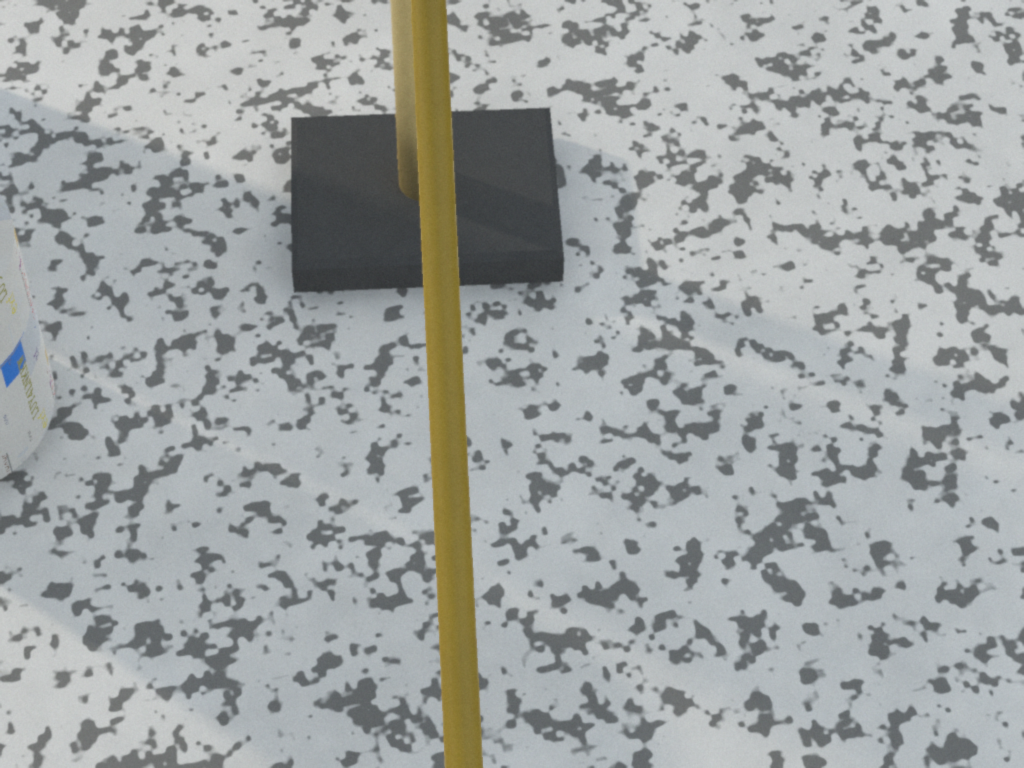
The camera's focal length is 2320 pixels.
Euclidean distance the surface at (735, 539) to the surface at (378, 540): 10.1 centimeters
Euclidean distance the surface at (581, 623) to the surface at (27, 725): 15.2 centimeters
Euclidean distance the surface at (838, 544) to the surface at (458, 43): 22.3 centimeters
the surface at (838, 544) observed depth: 65.4 centimeters
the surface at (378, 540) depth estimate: 65.4 centimeters
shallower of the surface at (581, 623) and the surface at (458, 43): the surface at (581, 623)
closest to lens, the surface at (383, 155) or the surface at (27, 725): the surface at (27, 725)
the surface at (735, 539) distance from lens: 65.5 centimeters
